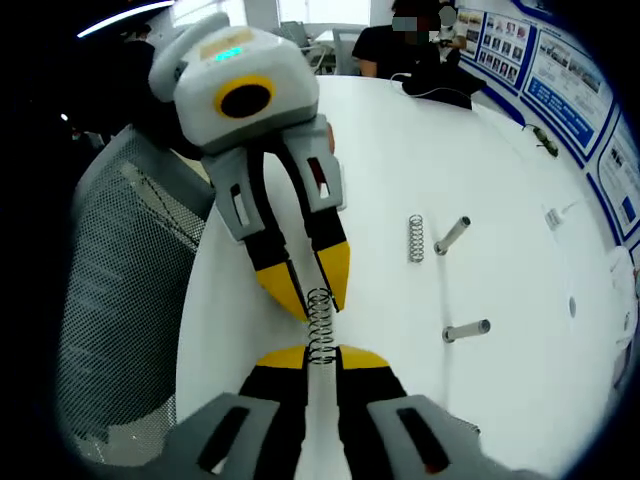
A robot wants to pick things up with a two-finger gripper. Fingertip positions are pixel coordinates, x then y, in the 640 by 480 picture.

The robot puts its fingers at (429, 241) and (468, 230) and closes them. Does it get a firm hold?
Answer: Yes

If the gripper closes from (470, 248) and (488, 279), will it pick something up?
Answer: No

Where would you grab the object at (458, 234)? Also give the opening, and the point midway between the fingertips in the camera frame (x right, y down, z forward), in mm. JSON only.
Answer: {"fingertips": [[431, 224], [470, 247]], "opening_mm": 50, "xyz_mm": [130, -11, 184]}

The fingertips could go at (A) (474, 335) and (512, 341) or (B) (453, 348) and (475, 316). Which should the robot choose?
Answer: B

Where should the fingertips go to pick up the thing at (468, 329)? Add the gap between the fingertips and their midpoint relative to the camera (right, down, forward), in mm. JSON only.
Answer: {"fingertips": [[459, 354], [467, 308]], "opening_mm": 42, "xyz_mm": [121, 73, 141]}

